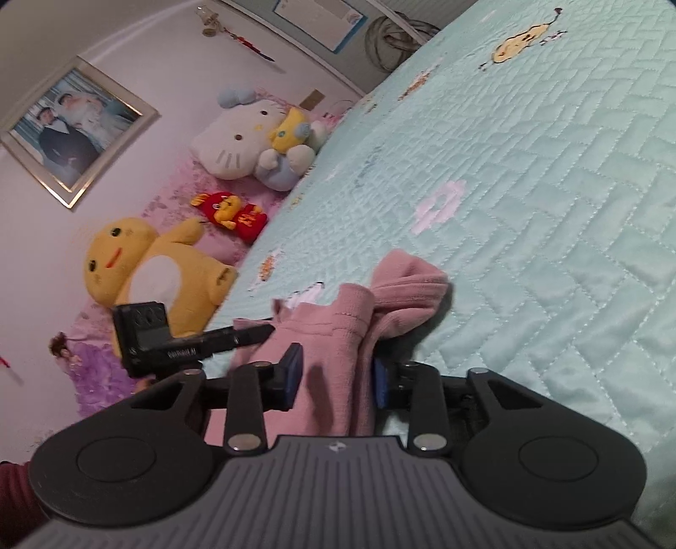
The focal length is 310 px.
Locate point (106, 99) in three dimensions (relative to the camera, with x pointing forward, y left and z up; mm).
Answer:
(1256, 1388, 1056)

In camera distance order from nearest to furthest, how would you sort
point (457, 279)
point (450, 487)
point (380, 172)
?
point (450, 487), point (457, 279), point (380, 172)

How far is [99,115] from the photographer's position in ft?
4.043

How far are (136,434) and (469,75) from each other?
433mm

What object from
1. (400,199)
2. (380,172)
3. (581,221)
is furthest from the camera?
(380,172)

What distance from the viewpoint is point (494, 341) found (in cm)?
10.6

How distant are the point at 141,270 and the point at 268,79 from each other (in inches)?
65.01

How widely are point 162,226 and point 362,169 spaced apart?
1154 millimetres

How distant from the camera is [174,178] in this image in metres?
1.306

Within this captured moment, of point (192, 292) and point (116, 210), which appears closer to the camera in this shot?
point (192, 292)

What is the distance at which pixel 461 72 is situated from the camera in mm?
342

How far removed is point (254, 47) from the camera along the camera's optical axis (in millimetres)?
1716

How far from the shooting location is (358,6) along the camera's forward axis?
60.79 inches

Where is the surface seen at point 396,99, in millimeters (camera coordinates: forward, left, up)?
(602, -124, 385)

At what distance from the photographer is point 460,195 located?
18.6 cm

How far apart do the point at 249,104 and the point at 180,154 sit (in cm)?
49.0

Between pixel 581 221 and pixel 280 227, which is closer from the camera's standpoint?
pixel 581 221

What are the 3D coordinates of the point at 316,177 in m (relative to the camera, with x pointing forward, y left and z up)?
(0.851, 0.065, 0.277)

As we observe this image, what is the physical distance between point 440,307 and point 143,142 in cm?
183.4

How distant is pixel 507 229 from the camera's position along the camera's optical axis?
0.132m

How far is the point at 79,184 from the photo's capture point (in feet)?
3.826

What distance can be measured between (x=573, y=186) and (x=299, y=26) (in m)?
2.577

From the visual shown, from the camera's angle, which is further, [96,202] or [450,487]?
[96,202]
